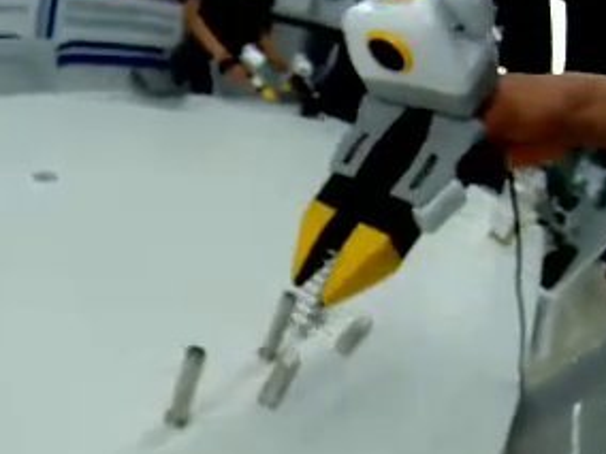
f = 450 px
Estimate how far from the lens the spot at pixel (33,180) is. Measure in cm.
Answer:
50.1 cm
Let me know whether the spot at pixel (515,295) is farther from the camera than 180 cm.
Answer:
no
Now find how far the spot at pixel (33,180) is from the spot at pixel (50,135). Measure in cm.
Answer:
23.5 cm
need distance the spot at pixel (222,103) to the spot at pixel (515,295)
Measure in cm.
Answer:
108.0 cm
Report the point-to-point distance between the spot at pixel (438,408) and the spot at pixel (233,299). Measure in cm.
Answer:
20.9 cm
